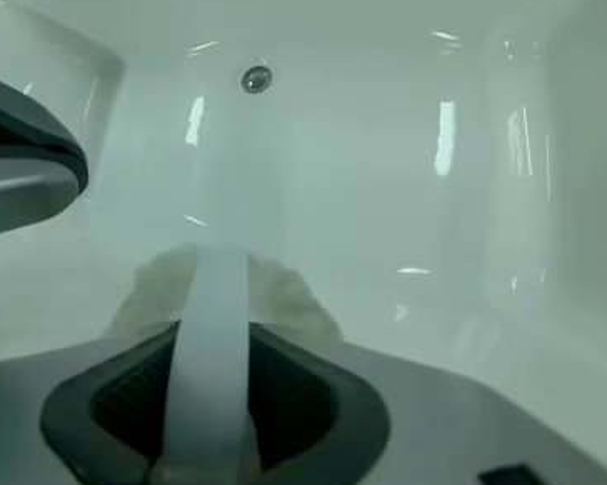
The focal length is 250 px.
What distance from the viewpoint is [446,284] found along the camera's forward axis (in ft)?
1.231

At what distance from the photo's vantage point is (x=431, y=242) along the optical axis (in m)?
0.380

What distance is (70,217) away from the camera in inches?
18.53

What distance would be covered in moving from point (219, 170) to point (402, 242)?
0.334m

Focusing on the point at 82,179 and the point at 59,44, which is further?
the point at 59,44

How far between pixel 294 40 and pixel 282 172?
0.909 ft

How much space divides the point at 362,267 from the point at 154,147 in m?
0.488

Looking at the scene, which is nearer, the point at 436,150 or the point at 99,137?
the point at 436,150

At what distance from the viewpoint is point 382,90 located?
39.0 cm

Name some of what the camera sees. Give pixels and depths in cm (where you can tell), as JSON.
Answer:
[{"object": "drain", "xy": [257, 79], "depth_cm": 42.8}, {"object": "pale wiping cloth", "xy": [285, 302]}]

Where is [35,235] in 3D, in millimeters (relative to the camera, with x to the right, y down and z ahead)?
(-661, 10, 408)

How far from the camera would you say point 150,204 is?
46.1cm

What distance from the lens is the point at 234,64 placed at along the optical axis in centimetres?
43.6

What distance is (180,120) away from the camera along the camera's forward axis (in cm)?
45.5

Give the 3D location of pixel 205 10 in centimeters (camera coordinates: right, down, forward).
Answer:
(-16.7, -47.0, 35.5)

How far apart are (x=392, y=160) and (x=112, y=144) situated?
645 millimetres

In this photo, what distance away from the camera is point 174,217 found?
0.451m

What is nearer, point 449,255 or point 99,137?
point 449,255
